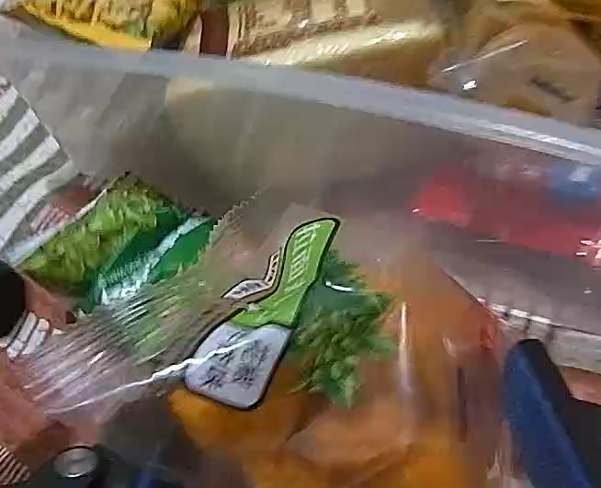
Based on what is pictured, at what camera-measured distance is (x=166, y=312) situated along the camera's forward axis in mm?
96

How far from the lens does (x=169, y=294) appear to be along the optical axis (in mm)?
101

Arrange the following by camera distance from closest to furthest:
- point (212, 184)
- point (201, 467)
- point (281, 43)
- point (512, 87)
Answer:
point (201, 467) → point (512, 87) → point (281, 43) → point (212, 184)

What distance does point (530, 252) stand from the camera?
11.5 cm

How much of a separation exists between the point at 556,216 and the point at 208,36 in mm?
102

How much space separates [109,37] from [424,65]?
0.081 metres

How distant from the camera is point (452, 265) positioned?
138 millimetres

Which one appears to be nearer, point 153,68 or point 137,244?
point 153,68

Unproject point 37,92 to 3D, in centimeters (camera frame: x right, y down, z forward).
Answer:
(-8.5, -4.7, 16.4)

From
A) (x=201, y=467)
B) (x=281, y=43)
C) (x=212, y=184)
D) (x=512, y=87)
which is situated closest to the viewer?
(x=201, y=467)

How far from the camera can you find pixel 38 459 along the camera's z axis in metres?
0.139

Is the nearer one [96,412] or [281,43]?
[96,412]

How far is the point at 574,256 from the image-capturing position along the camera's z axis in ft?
0.359

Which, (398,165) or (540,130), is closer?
(540,130)

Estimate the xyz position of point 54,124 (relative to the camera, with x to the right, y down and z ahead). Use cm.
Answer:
(-8.7, -4.1, 18.4)

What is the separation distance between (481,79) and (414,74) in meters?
0.022

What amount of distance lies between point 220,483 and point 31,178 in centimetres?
17.8

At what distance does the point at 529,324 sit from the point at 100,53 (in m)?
0.130

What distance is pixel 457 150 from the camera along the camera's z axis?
0.096 m

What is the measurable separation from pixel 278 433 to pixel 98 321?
0.138 ft

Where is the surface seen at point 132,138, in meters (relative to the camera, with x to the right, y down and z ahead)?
(-0.049, -0.030, 0.158)

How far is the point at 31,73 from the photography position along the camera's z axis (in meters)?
0.152

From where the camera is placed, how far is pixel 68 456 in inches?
3.27
